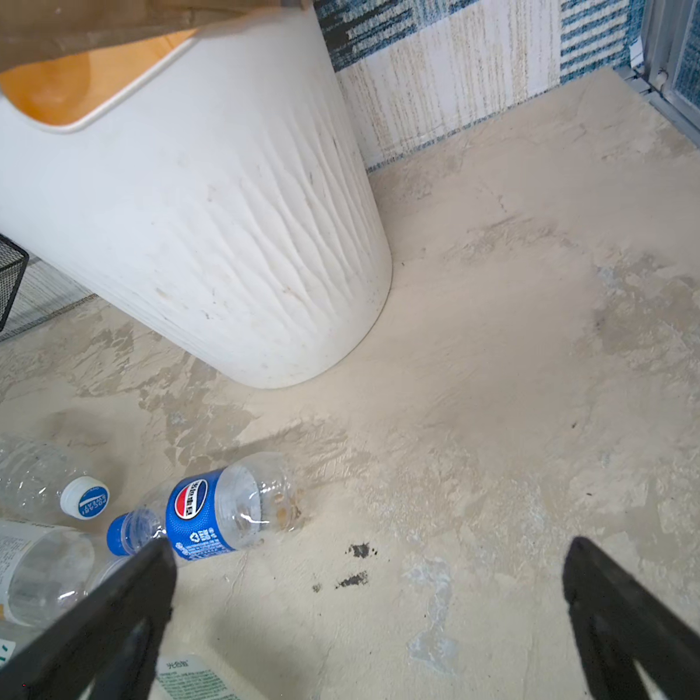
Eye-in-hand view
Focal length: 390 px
I need to move sideways to line up with the white bottle at column 24, row 472, and the move is 0.315 m to the left.
Only counting the approach direction, the white bottle at column 24, row 472 is forward of the fingertip plane by 0.205 m.
